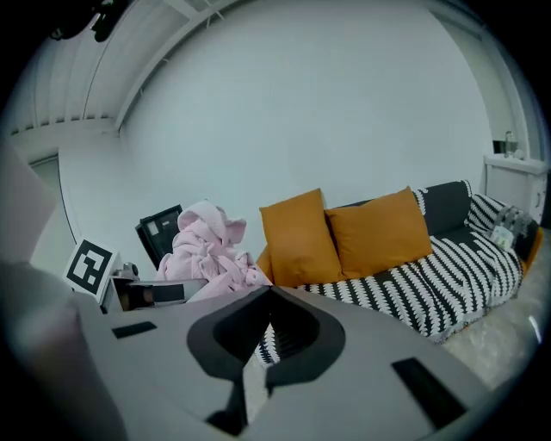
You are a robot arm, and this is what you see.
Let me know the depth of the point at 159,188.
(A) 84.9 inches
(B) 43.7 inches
B

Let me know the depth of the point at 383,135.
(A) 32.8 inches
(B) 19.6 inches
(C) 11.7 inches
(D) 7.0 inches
B

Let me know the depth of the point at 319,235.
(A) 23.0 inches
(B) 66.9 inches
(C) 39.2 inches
A

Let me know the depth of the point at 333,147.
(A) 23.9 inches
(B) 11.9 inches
A

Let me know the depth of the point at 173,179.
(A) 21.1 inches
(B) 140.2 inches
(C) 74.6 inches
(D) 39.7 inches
D

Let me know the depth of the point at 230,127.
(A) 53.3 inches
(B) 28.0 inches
B

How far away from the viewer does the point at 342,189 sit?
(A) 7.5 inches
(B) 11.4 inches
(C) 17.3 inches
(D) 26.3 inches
D

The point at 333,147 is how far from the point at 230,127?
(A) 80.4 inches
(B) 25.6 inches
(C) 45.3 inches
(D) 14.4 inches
B

